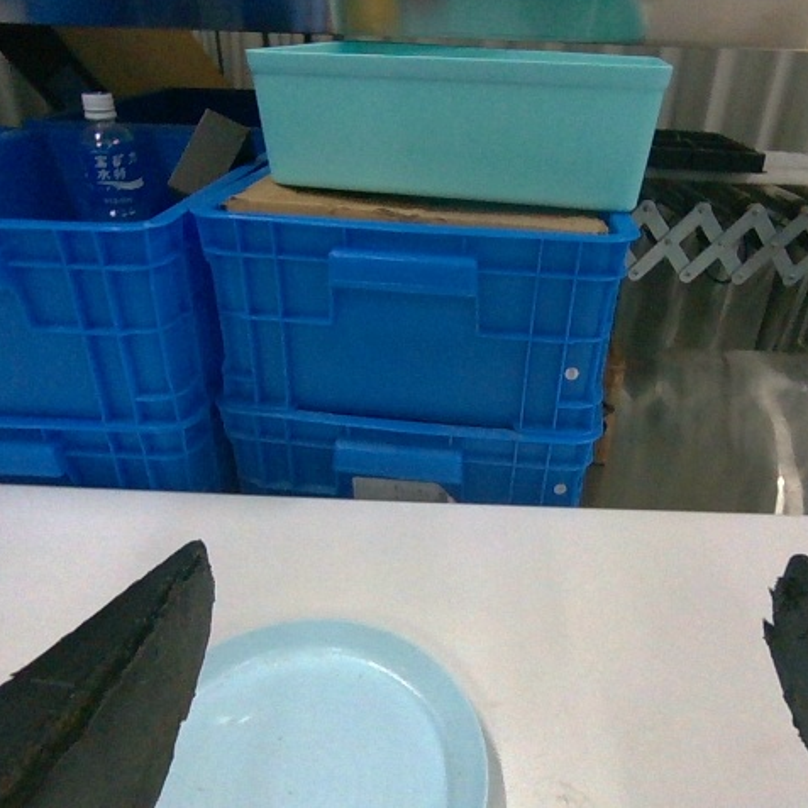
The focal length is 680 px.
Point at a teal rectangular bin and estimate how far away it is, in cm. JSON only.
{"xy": [454, 122], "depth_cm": 50.2}
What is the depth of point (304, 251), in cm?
47.9
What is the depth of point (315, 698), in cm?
37.1
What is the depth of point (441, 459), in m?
0.540
